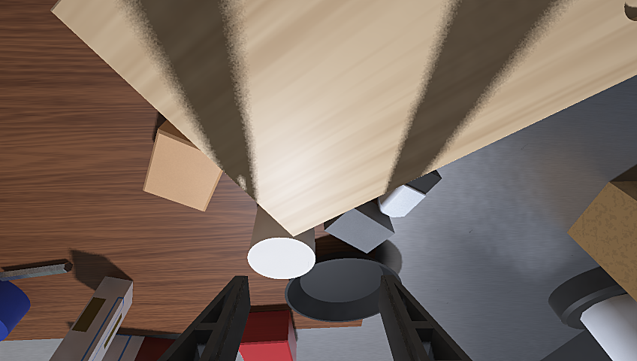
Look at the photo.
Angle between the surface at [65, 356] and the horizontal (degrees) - 90 deg
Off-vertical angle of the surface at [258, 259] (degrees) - 90 deg
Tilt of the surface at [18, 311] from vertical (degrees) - 1 deg
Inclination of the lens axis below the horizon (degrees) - 53 deg
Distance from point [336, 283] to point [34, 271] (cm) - 24 centimeters
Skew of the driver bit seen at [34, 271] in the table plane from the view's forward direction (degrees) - 84 deg
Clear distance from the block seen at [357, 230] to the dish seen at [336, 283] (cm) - 1 centimeter
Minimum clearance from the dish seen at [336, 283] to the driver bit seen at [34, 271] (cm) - 17 centimeters
